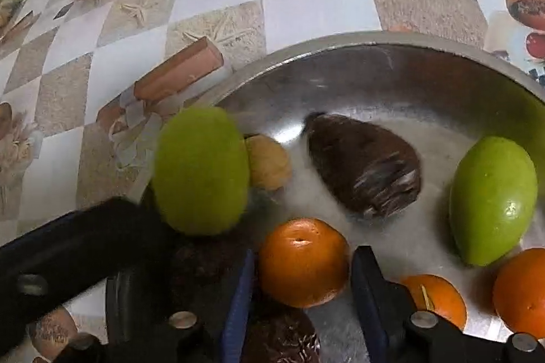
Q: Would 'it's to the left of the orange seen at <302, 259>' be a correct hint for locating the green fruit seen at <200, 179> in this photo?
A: yes
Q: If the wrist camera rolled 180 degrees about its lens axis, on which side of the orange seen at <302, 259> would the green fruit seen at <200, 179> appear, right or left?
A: right
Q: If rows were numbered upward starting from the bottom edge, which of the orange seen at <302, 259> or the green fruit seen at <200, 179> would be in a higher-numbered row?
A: the green fruit
